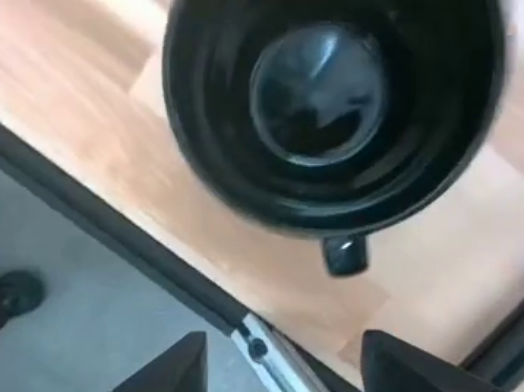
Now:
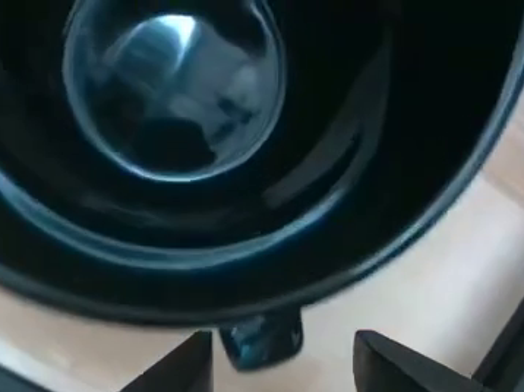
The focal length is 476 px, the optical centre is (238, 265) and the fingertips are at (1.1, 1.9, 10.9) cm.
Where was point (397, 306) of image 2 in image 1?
[450, 261]
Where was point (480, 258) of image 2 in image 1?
[518, 236]
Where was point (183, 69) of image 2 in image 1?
[322, 73]
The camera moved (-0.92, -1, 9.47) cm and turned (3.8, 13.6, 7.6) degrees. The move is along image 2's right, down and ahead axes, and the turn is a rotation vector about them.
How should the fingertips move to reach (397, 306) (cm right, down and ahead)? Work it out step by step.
Same point in image 1: (450, 261)
Lens distortion: small
With the camera's turn undone = (450, 261) rotated by (-3.8, -13.6, -7.6) degrees = (326, 273)
Shift in x = 326 - 397 = -71 px
Pixels from centre = 326 - 238 = 88 px
Depth = (focal length × move right - pixels from centre × move ahead) / shift = (476 × (-0.92) - 88 × 9.47) / (-71) = (-437.92 - 833.36) / (-71) = -1271.28 / (-71) = 17.9 cm
Right of the camera = (x - centre x) × depth / focal length = (397 - 238) × 17.9 / 476 = 6.0 cm
Down from the camera = (y - centre y) × depth / focal length = (306 - 265) × 17.9 / 476 = 1.5 cm
From the fingertips = (right, down, depth) - fingertips = (6.0, 1.5, 17.9) - (1.1, 1.9, 10.9) = (4.9, -0.4, 7.0) cm
If I closed now, would that point be between the fingertips? no
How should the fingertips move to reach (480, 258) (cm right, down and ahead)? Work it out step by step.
Same point in image 1: (518, 236)
Lens distortion: small
With the camera's turn undone = (518, 236) rotated by (-3.8, -13.6, -7.6) degrees = (378, 243)
Shift in x = 378 - 480 = -102 px
Pixels from centre = 378 - 238 = 140 px
Depth = (focal length × move right - pixels from centre × move ahead) / shift = (476 × (-0.92) - 140 × 9.47) / (-102) = (-437.92 - 1325.8) / (-102) = -1763.72 / (-102) = 17.3 cm
Right of the camera = (x - centre x) × depth / focal length = (480 - 238) × 17.3 / 476 = 8.8 cm
Down from the camera = (y - centre y) × depth / focal length = (258 - 265) × 17.3 / 476 = -0.3 cm
From the fingertips = (right, down, depth) - fingertips = (8.8, -0.3, 17.3) - (1.1, 1.9, 10.9) = (7.7, -2.2, 6.4) cm
If I closed now, would that point be between the fingertips? no
